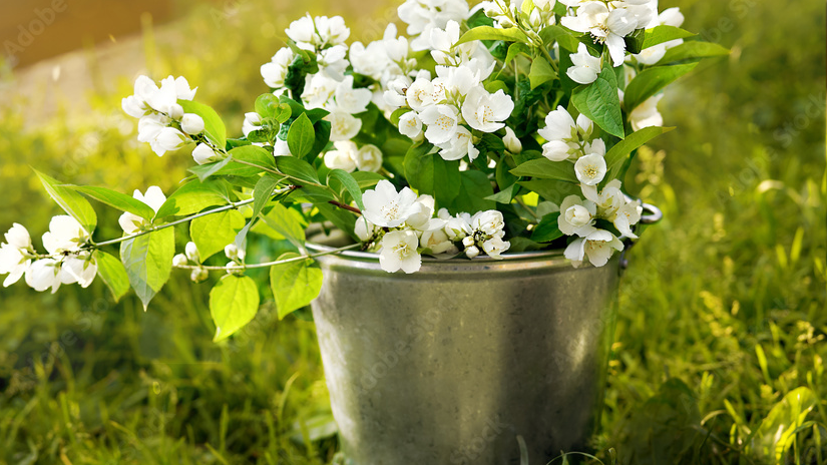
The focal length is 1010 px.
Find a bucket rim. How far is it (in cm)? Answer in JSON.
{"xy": [455, 261], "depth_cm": 57.6}
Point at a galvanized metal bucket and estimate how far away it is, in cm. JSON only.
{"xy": [456, 383], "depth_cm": 60.8}
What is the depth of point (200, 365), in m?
0.869
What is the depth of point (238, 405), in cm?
85.4
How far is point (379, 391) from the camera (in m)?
0.627
